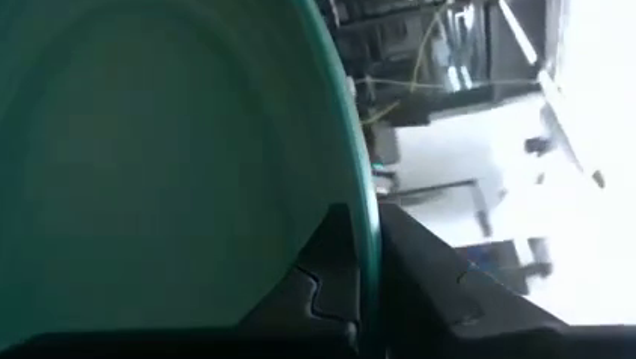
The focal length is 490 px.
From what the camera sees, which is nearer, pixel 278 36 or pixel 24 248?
pixel 278 36

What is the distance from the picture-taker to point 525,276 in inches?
151.39

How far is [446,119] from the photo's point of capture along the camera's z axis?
13.898 feet

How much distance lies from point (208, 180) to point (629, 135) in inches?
152.54

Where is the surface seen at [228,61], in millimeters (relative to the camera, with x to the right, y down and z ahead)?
(-25, -33, 137)

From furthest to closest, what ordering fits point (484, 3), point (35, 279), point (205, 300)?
point (484, 3)
point (35, 279)
point (205, 300)

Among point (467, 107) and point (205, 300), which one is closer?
point (205, 300)

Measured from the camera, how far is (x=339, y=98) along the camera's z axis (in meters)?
0.09

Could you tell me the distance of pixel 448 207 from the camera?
164.87 inches

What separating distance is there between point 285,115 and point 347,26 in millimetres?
4206

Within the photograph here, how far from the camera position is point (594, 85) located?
359.6cm

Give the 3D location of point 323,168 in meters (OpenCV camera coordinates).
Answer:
(0.001, -0.003, 0.117)

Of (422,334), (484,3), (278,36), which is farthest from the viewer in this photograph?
(484,3)

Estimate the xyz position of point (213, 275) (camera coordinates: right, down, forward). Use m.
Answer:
(-0.031, 0.028, 0.147)

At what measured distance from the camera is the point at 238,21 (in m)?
0.13

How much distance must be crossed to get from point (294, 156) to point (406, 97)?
4233mm

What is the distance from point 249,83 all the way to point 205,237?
4.7 cm

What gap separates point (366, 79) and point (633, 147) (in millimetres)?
2081

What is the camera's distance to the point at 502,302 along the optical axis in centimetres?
6.5

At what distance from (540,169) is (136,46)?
14.488 feet

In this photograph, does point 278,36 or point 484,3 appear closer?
point 278,36

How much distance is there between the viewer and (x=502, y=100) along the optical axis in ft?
13.90

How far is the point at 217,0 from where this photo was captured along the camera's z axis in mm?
135
